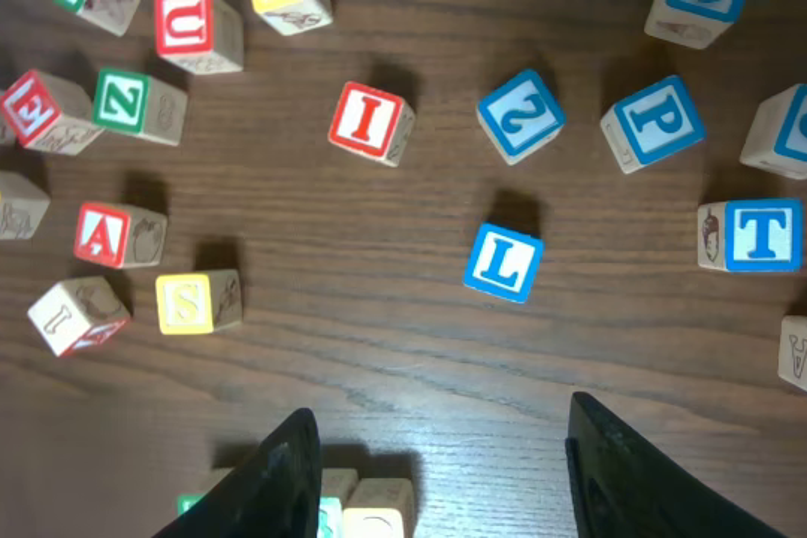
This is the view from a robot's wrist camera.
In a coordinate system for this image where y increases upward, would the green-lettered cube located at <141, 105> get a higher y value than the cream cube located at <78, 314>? Yes.
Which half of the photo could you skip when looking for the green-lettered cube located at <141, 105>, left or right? Right.
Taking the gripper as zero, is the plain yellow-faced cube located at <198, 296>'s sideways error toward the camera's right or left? Left.
